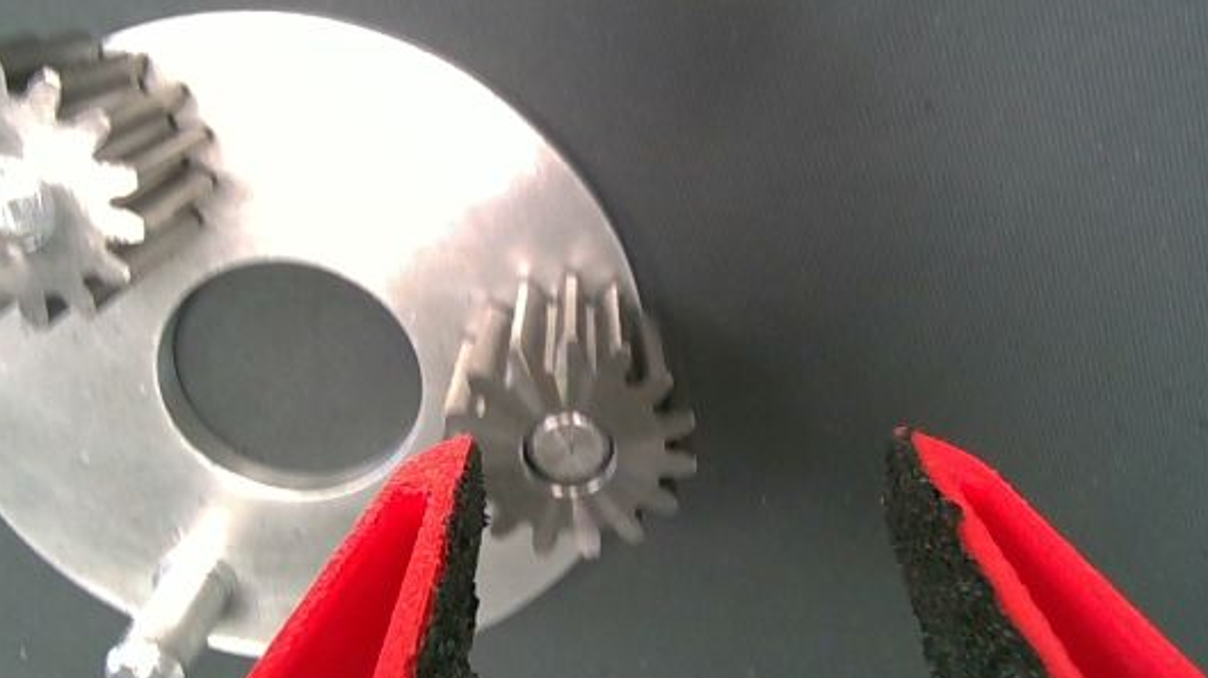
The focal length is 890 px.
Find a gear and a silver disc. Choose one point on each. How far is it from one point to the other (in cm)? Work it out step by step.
Gear: pixel (562, 382), depth: about 13.6 cm
Silver disc: pixel (368, 160), depth: about 15.0 cm
Offset in the image plane: about 4.9 cm
Depth offset = 15.0 - 13.6 = 1.4 cm
Total distance = sqrt(offset in the image plane^2 + depth offset^2) = sqrt(4.9^2 + 1.4^2) = 5.1 cm
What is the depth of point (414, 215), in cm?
15.4
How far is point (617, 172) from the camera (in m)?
0.159
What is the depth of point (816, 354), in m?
0.173
